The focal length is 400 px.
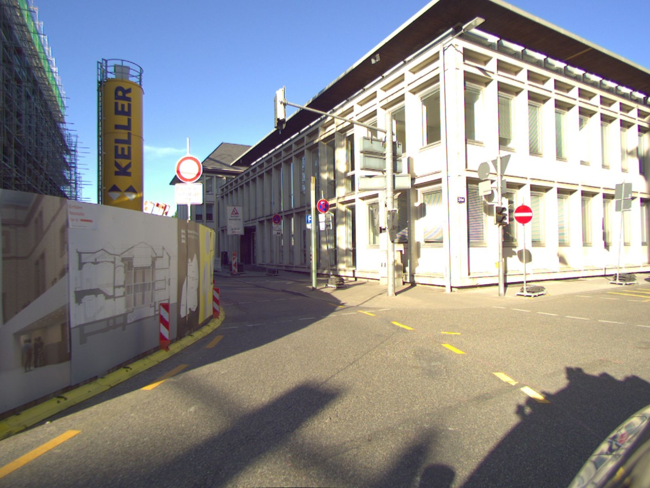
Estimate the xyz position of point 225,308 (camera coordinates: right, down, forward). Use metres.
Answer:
(-2.75, 1.71, 10.99)

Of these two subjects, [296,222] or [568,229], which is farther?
[296,222]

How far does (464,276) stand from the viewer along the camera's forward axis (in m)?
14.4

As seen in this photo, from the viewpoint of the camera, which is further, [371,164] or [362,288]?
[362,288]

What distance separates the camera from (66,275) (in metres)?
4.16

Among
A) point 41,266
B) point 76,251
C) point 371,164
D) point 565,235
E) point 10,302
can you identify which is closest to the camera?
point 10,302

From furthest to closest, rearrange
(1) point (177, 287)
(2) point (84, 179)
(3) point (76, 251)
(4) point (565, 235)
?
(2) point (84, 179)
(4) point (565, 235)
(1) point (177, 287)
(3) point (76, 251)

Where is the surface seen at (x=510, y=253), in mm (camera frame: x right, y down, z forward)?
(7238, 377, 16435)

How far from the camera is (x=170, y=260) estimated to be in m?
6.37

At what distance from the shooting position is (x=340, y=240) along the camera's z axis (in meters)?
21.6

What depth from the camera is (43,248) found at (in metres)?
3.88

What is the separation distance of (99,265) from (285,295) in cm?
1015

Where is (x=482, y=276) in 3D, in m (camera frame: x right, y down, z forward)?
(5.65, 1.13, 15.02)

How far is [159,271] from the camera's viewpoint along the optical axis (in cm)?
603

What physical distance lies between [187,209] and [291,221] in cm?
2525

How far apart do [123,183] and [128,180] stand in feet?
1.15

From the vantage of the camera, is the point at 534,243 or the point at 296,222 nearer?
the point at 534,243

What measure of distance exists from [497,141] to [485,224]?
4.50 metres

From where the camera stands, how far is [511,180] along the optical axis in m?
16.4

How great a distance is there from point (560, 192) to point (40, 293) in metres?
19.3

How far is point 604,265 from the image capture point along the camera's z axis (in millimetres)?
19941

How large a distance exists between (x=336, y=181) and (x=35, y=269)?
730 inches

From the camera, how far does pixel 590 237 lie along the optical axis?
797 inches
